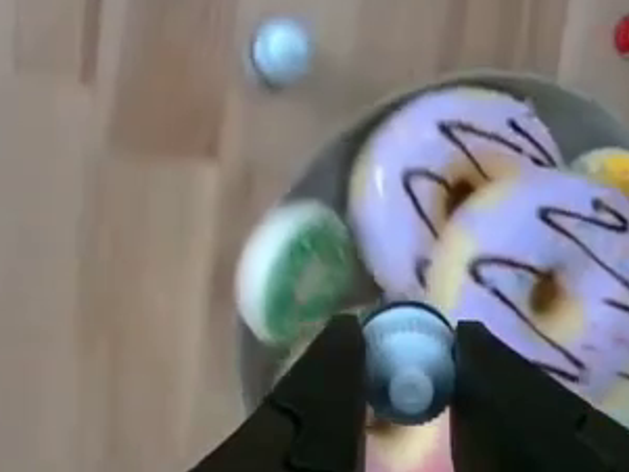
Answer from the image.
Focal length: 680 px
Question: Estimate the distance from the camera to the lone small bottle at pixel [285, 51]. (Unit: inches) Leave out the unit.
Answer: 8.0

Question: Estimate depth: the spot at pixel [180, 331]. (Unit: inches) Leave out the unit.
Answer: 9.8

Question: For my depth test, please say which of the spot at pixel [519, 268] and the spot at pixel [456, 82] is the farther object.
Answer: spot at pixel [456, 82]

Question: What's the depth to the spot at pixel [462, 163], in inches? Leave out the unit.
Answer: 9.1

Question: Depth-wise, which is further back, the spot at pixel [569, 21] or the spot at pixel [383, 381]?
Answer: spot at pixel [569, 21]

